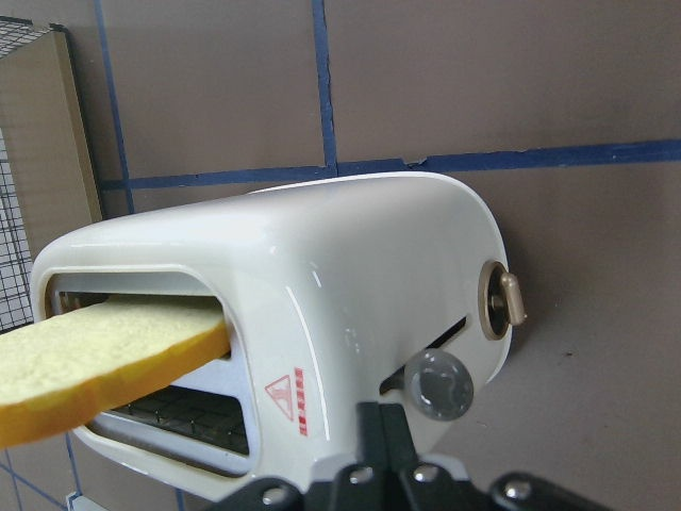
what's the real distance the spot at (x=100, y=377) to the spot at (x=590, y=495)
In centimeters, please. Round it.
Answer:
about 27 centimeters
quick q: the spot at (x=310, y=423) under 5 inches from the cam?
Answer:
no
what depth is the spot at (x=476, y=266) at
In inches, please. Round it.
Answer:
about 9 inches
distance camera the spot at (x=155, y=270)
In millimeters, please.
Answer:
about 194 millimeters
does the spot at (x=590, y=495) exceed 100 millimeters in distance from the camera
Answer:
yes
